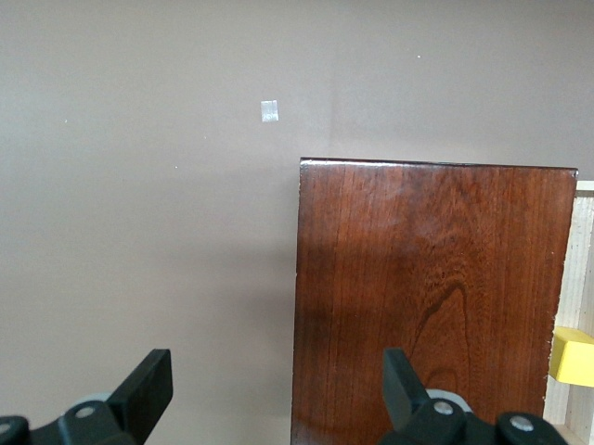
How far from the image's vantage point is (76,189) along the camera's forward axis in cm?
56.6

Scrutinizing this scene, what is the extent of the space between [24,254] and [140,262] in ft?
0.643

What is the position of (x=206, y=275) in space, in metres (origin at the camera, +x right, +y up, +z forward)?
(-0.150, -0.079, 0.576)

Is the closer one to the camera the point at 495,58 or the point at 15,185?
the point at 495,58

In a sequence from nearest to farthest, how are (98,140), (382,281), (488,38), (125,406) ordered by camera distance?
(125,406) → (382,281) → (488,38) → (98,140)

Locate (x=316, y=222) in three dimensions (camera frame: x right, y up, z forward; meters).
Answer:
(0.015, 0.004, 0.344)

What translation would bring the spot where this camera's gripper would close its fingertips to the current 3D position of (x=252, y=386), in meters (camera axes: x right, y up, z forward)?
(-0.068, -0.205, 0.435)

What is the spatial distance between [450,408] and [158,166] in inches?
21.38

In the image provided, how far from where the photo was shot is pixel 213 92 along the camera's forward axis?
53.5 centimetres

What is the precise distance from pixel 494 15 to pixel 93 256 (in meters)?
0.707

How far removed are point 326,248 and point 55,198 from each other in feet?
1.565

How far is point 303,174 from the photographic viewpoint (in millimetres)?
339

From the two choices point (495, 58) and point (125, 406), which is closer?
point (125, 406)

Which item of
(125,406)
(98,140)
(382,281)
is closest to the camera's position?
(125,406)

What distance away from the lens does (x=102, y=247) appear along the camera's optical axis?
578 millimetres

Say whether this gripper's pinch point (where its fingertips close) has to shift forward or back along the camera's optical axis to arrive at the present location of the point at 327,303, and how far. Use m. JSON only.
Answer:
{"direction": "forward", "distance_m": 0.191}

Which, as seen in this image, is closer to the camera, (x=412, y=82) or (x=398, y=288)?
(x=398, y=288)

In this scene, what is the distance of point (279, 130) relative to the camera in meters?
0.539

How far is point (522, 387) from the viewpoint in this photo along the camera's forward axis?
1.183ft

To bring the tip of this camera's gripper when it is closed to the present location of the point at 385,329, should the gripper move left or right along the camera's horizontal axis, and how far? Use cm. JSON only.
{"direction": "right", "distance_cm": 9.6}

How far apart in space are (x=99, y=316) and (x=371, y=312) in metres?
0.474

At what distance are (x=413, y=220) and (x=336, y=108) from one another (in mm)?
260

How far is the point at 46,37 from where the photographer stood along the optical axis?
0.535 meters

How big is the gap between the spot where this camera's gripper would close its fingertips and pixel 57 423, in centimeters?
8.5

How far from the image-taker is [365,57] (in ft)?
1.703

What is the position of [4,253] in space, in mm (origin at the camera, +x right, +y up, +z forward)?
(-487, -45, 587)

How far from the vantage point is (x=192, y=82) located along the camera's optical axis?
1.754 ft
